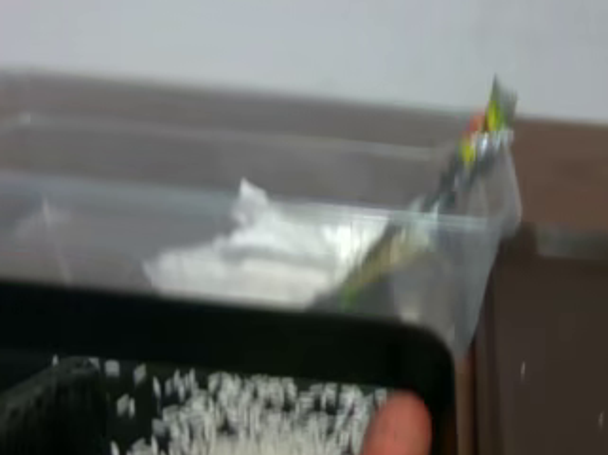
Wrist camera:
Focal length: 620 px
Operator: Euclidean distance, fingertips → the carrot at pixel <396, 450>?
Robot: 16.8 cm
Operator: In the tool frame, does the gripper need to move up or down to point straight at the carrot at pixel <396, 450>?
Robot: down
